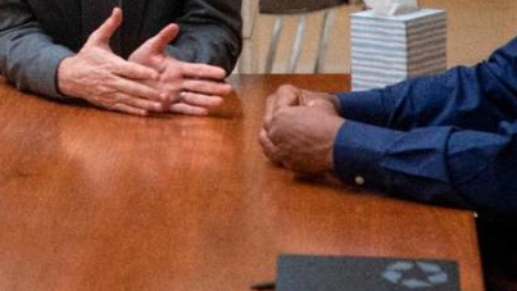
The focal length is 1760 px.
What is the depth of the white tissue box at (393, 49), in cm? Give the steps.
Endpoints: (349, 49), (447, 49)
True size: about 18.2 cm
Apparent size = 447 - 349 = 98 px
Depth = focal length * true size / apparent size = 1760 * 18.2 / 98 = 326.9 cm
